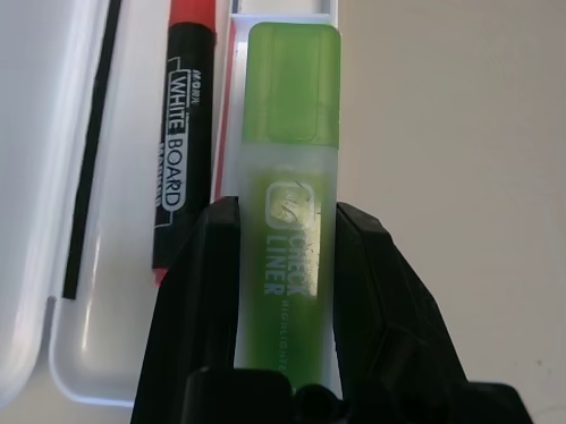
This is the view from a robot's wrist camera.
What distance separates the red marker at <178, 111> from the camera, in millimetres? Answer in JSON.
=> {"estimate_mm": 149}
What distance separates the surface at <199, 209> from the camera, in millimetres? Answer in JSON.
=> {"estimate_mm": 144}
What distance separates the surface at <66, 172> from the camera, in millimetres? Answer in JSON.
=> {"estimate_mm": 146}
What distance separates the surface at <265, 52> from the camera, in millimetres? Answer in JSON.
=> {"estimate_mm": 125}
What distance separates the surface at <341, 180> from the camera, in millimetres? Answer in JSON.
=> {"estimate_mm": 156}
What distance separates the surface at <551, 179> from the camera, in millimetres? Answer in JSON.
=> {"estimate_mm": 150}
